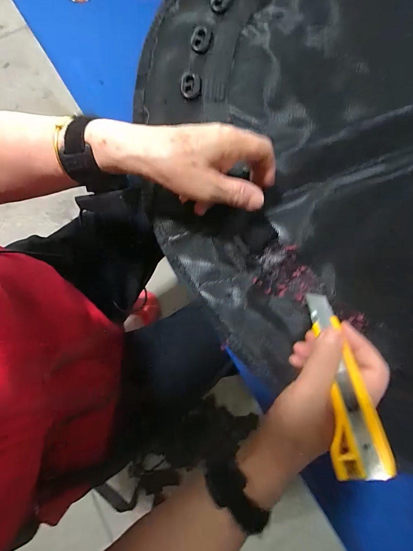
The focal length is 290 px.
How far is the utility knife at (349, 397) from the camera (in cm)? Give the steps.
Opposite edges: (315, 293), (369, 481)
Actual size across the view ≈ 17.4 cm
Apparent size = √((369 − 315)² + (481 − 293)²) = 196 px
Depth = focal length × actual size / apparent size = 290 × 17.4 / 196 = 25.7 cm
